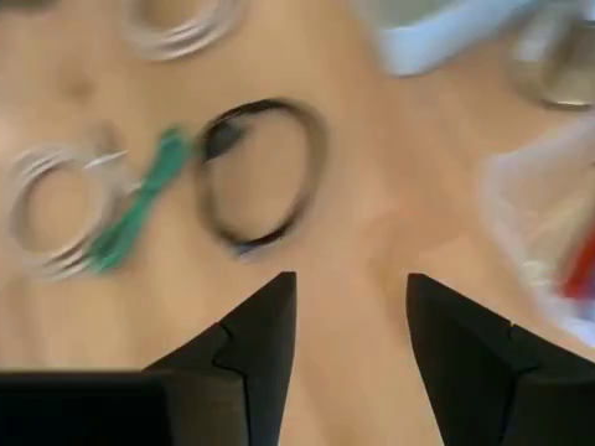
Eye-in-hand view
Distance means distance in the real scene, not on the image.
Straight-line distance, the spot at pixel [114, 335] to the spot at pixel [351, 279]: 24 centimeters.
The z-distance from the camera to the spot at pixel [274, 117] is 40 centimeters.
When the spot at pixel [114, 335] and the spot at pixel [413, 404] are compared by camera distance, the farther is the spot at pixel [114, 335].
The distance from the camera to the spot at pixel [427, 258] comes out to 34 centimeters.
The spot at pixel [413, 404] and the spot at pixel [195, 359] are 30 centimeters apart.
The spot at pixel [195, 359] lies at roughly 6 centimeters from the camera.
